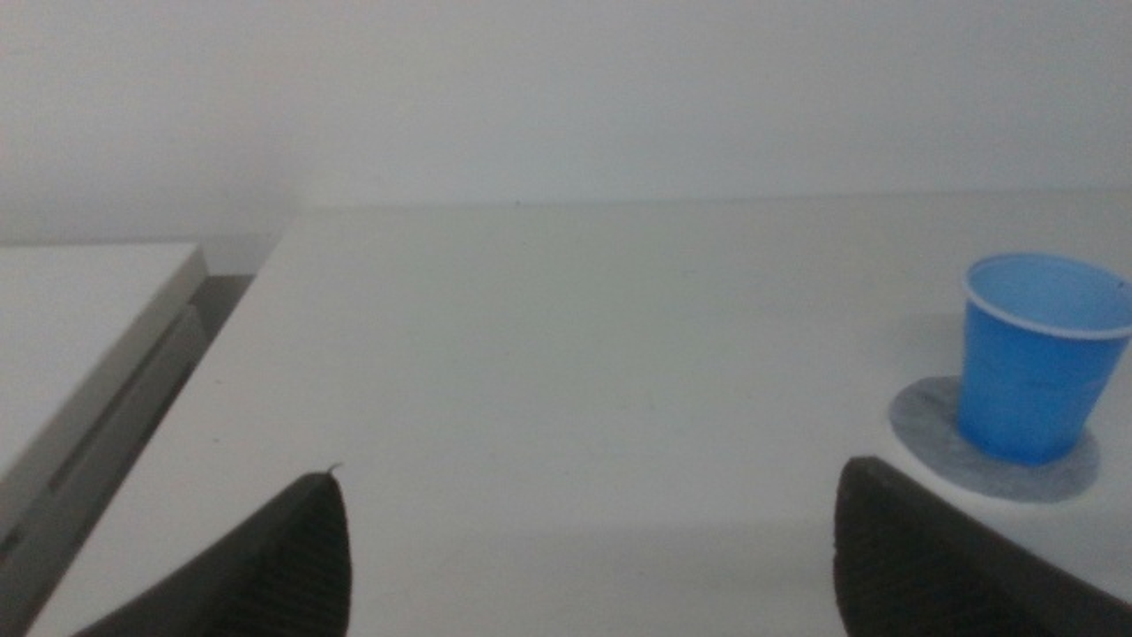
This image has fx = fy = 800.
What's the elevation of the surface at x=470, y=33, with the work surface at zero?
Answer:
~12.9 cm
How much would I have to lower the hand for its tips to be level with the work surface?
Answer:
~15.8 cm
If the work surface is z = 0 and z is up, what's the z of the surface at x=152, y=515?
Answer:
~0.0 cm
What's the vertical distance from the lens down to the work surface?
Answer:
~24.4 cm
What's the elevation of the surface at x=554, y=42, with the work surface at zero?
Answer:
~12.1 cm
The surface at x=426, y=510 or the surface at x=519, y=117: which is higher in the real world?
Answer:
the surface at x=519, y=117
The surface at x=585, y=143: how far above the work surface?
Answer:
~4.6 cm
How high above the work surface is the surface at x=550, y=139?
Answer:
~5.0 cm
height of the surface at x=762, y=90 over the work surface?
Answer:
~8.0 cm
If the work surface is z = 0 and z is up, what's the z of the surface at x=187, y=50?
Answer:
~12.4 cm
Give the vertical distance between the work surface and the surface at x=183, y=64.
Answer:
~11.5 cm
